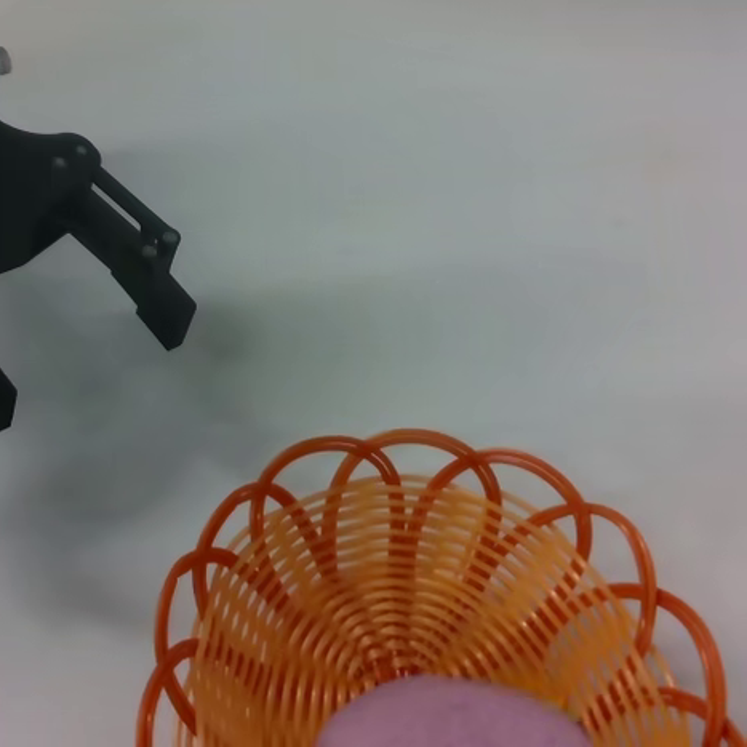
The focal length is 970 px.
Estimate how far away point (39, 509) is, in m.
0.319
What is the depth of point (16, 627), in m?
0.287
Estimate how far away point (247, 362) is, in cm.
36.2
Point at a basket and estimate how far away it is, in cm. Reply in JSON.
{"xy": [357, 586], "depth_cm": 27.0}
